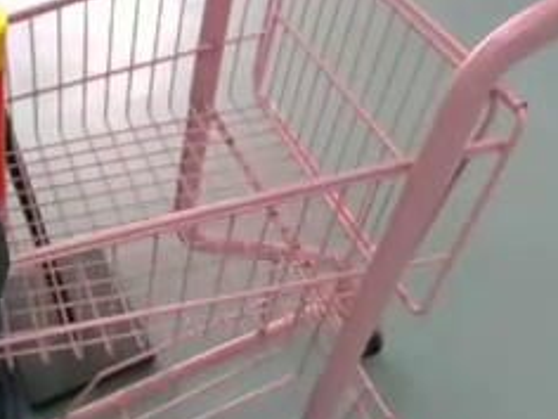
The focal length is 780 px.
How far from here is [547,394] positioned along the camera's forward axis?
4.185ft

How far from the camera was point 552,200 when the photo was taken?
1613 millimetres

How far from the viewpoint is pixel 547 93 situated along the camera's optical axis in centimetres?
189.4

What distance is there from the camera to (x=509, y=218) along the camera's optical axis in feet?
5.12

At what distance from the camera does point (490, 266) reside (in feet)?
4.81

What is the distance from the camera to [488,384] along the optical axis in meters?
1.28

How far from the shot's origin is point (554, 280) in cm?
145.0

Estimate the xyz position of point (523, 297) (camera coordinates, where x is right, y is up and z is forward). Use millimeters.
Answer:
(437, -161, 1418)

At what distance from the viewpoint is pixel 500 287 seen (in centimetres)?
143.3

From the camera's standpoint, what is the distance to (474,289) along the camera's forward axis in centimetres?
142.5
